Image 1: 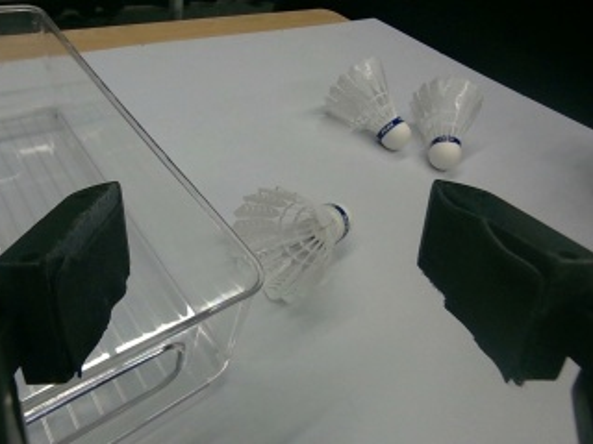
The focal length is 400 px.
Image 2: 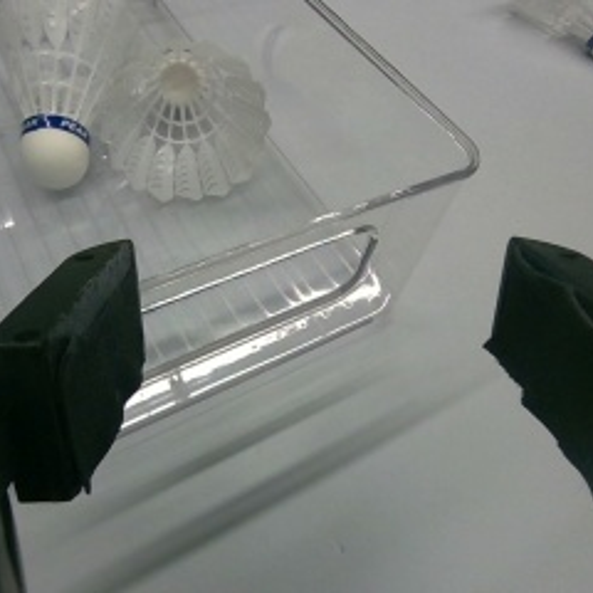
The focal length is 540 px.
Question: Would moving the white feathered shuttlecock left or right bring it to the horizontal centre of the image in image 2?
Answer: Right.

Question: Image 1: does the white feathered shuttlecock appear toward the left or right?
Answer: Right.

